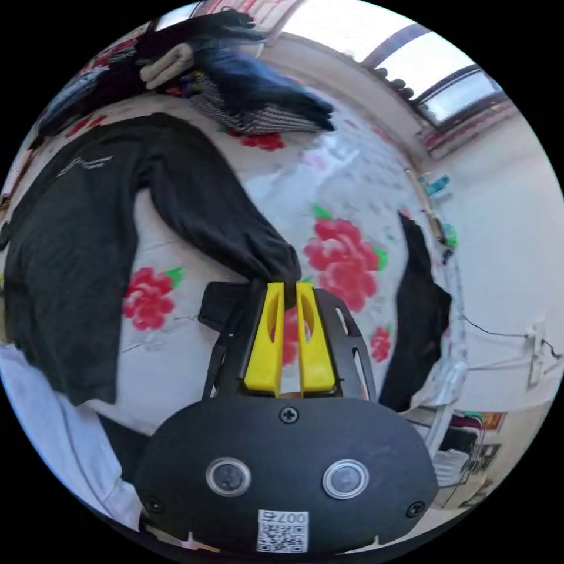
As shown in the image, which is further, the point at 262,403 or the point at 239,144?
the point at 239,144

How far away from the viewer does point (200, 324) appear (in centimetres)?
21.6

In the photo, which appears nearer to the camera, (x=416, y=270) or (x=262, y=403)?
(x=262, y=403)

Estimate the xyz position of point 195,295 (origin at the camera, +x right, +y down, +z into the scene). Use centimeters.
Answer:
(-12.7, 1.0, 22.1)

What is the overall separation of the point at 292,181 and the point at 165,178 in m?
0.27

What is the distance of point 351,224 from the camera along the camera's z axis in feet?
1.27

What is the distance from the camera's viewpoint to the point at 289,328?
26.3 centimetres

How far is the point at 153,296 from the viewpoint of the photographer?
7.65 inches

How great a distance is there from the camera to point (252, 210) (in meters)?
0.27

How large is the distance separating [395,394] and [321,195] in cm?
57.7

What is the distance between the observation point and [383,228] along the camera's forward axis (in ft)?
1.50

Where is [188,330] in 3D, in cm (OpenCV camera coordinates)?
(-13.4, 6.0, 20.7)

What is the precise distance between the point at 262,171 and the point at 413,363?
690mm

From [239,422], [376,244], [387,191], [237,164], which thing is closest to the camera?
[239,422]

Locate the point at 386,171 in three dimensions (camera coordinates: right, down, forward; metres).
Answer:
(0.533, -0.599, 0.617)

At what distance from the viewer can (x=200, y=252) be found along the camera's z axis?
0.763ft

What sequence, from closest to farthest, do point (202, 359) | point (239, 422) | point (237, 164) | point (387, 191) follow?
point (239, 422)
point (202, 359)
point (237, 164)
point (387, 191)

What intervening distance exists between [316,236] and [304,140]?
1.187ft

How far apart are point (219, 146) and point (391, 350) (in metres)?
0.66

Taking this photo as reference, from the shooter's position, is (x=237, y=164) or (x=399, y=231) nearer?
(x=237, y=164)

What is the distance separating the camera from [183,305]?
211 millimetres

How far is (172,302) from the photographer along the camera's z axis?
0.672ft

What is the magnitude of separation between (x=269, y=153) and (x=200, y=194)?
0.22 m
